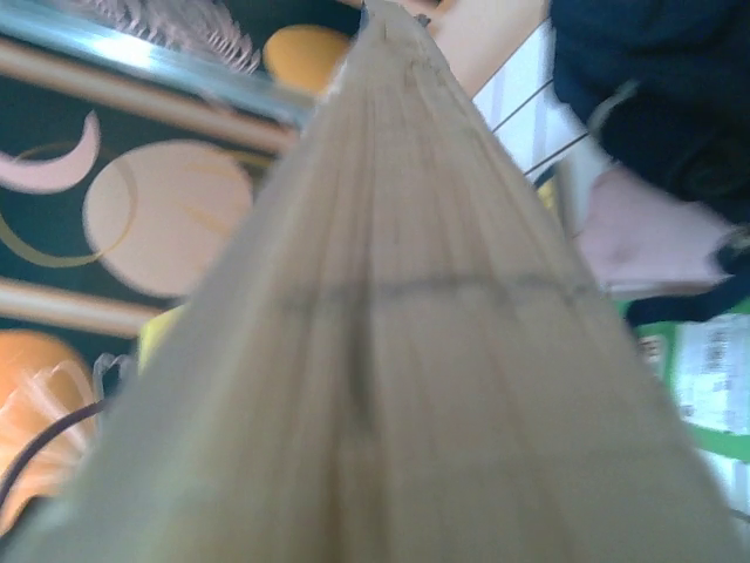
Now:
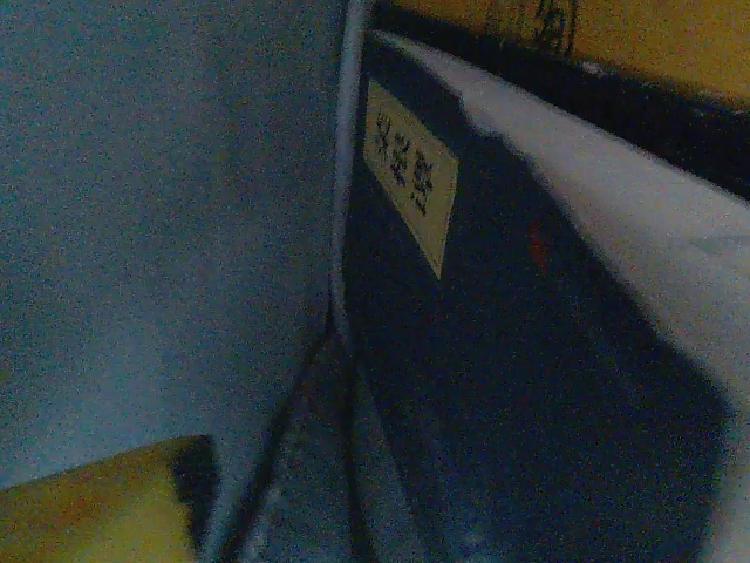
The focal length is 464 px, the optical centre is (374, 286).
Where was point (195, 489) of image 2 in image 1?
on the gripper
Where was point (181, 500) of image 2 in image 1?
on the gripper
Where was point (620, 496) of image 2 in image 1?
on the gripper
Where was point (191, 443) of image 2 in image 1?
on the gripper
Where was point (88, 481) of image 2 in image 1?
on the gripper
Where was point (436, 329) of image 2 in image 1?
out of view
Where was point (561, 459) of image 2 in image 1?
on the gripper
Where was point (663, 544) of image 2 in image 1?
on the gripper
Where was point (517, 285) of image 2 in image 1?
out of view
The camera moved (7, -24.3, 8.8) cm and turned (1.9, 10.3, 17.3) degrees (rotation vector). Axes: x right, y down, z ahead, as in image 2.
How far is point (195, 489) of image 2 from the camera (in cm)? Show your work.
In image 1: it moves with the camera, so can't triangulate
Depth by eye ≈ 8.4 cm
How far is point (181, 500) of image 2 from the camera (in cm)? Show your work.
In image 1: it moves with the camera, so can't triangulate
Depth by eye ≈ 7.9 cm
